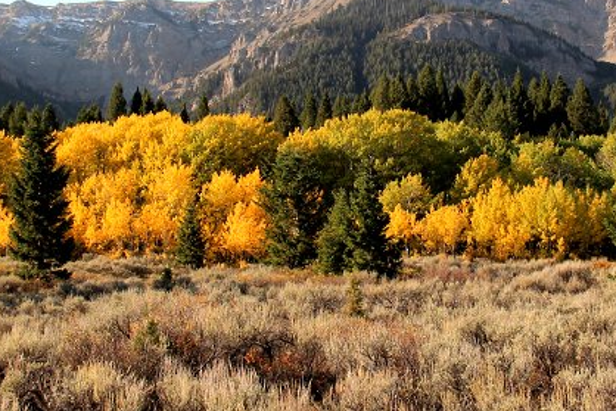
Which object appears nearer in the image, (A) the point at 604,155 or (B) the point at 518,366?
(B) the point at 518,366

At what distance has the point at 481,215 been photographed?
51737 mm

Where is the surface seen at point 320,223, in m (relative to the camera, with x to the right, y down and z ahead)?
(1.06, 1.22, 53.91)

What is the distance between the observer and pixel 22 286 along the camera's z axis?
29.0 metres

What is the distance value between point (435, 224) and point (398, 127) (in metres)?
17.8

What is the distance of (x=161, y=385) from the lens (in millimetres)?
9162

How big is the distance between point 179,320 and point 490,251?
146 feet

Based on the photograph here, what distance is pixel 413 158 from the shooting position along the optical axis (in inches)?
2616

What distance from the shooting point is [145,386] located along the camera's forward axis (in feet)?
29.1

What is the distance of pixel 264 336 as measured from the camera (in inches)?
505

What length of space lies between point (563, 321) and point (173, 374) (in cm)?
752

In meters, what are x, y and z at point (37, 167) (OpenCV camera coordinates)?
(-15.49, -2.34, 39.85)

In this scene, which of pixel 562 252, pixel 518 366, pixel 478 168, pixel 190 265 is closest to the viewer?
pixel 518 366

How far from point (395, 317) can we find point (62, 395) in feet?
32.1

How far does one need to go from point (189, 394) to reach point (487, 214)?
45720 millimetres

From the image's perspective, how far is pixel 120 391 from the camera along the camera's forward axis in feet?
28.9

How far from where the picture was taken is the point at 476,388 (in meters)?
8.95

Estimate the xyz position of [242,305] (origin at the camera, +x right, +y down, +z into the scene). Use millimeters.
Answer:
(-1568, 2371, 17132)

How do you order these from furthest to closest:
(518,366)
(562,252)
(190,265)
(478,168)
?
(478,168), (562,252), (190,265), (518,366)

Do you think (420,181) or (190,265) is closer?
(190,265)

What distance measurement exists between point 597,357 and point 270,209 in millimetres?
39594

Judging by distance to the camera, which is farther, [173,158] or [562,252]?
[173,158]

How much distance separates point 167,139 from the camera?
209 ft
